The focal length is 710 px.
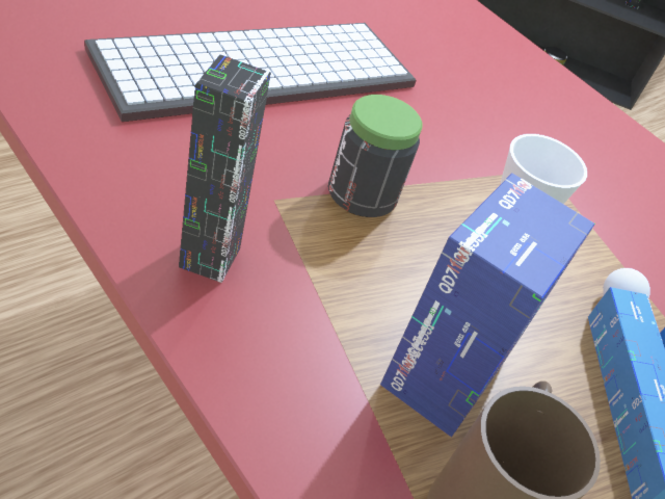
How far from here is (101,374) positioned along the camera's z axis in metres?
1.34

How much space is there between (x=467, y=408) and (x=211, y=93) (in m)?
0.29

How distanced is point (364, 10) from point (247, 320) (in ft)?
1.89

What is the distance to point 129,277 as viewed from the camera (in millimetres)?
590

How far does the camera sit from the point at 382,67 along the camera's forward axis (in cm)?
87.2

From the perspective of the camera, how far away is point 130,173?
2.208 ft

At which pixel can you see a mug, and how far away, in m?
(524, 450), 0.496 m

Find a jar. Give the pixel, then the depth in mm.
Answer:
(374, 155), 638 mm

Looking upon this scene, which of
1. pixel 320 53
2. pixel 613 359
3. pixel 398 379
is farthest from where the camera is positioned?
pixel 320 53

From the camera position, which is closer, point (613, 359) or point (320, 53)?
point (613, 359)

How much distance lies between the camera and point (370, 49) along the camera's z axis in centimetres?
89.4

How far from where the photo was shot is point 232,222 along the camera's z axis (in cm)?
55.8

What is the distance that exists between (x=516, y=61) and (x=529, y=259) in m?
0.62

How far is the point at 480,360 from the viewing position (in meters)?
0.48

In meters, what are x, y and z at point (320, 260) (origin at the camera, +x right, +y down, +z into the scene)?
(-0.011, 0.010, 0.647)

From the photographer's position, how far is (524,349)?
2.049 feet

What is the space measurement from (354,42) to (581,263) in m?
0.40

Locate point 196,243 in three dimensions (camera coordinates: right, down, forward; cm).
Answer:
(-10.9, -0.5, 58.1)

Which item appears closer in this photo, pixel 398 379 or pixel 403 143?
pixel 398 379
